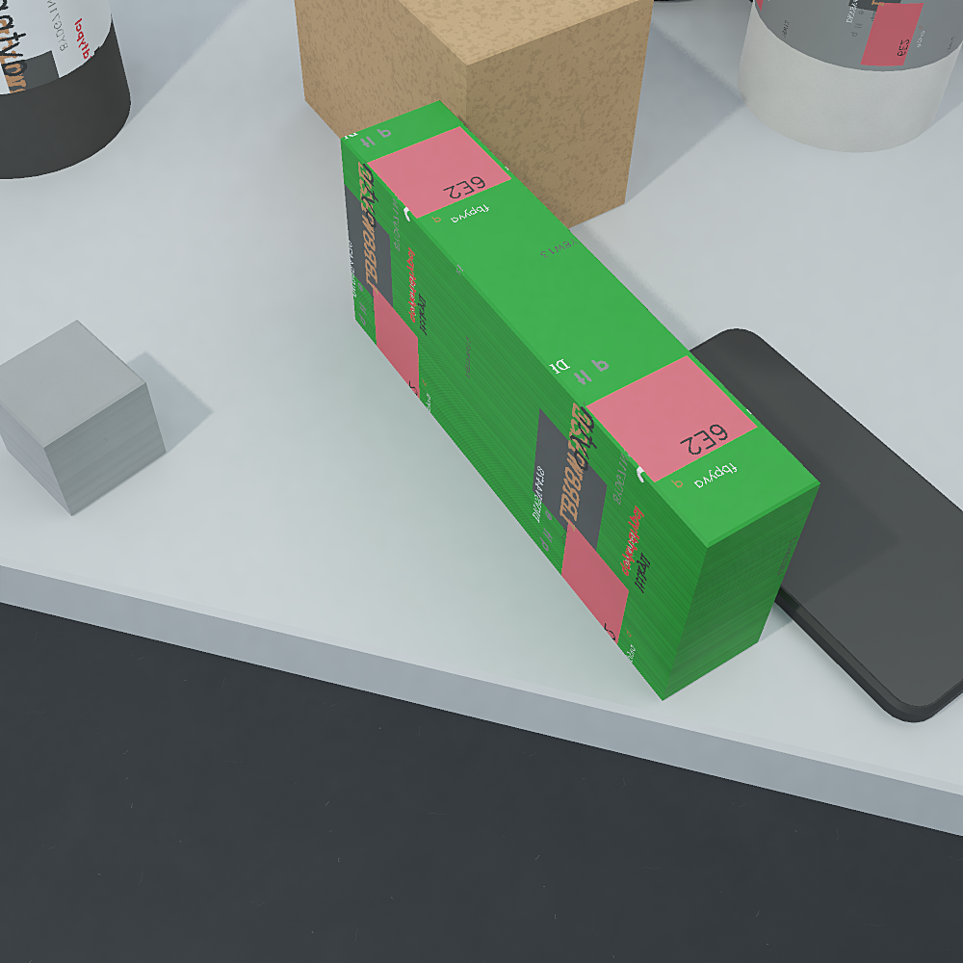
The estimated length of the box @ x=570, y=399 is 19.7 cm.
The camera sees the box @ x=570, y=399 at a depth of 34.4 cm.
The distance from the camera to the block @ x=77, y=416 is 39.3 cm.
